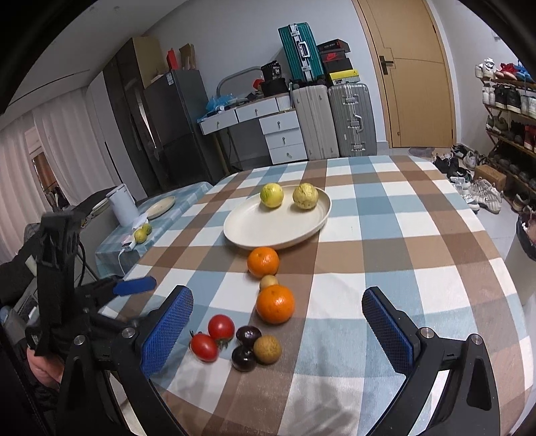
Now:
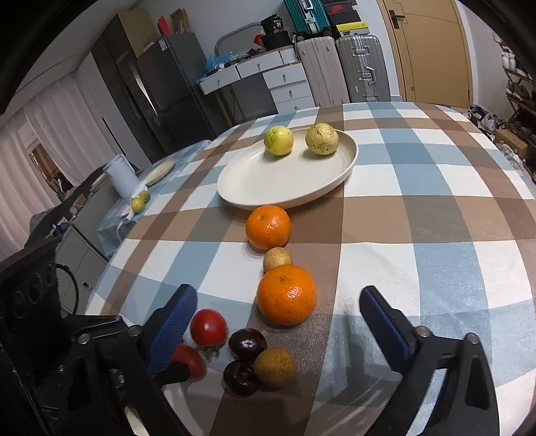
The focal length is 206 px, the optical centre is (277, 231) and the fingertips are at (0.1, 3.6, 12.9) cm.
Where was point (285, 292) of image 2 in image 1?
[275, 299]
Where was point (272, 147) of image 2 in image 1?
[267, 200]
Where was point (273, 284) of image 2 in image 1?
[267, 295]
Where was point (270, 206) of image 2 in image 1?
[265, 247]
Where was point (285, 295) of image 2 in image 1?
[275, 301]
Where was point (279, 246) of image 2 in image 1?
[271, 274]
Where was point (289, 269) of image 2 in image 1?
[277, 287]
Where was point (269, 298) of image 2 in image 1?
[264, 303]
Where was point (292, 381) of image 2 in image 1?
[278, 359]
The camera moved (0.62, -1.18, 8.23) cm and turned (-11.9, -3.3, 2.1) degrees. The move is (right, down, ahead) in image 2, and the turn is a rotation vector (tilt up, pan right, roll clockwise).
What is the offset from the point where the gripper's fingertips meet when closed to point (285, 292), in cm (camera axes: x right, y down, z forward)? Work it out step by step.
In image 1: (275, 299)
Lens distortion: small
With the camera's turn undone = (275, 299) rotated by (11.9, 3.3, -2.1) degrees = (288, 254)
Parallax in y = 254 - 292 = -38 px
Pixels from centre = 254 - 231 = 23 px
Depth = (focal length * move down - pixels from centre * move ahead) / parallax = (206 * (-1.18) - 23 * 8.23) / (-38) = (-243.08 - 189.29) / (-38) = -432.37 / (-38) = 11.4 cm
Right of the camera = (x - centre x) * depth / focal length = (285 - 277) * 11.4 / 206 = 0.4 cm
Down from the camera = (y - centre y) * depth / focal length = (292 - 231) * 11.4 / 206 = 3.4 cm
Offset = (right, down, depth) - fingertips = (0.4, 3.4, 11.4) - (0.1, 3.6, 12.9) = (0.3, -0.2, -1.5) cm
Would closing now pinch that exact spot? yes
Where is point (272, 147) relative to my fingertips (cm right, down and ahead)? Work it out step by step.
In image 1: (267, 200)
Lens distortion: small
With the camera's turn undone = (267, 200) rotated by (11.9, 3.3, -2.1) degrees = (277, 154)
Parallax in y = 154 - 147 = 7 px, too small to triangulate
Depth by eye ~ 28.9 cm
Right of the camera ~ -0.7 cm
Down from the camera ~ -12.7 cm
Offset = (right, down, depth) - fingertips = (-0.7, -12.7, 28.9) - (0.1, 3.6, 12.9) = (-0.8, -16.3, 16.0) cm
Would closing now pinch that exact spot? no
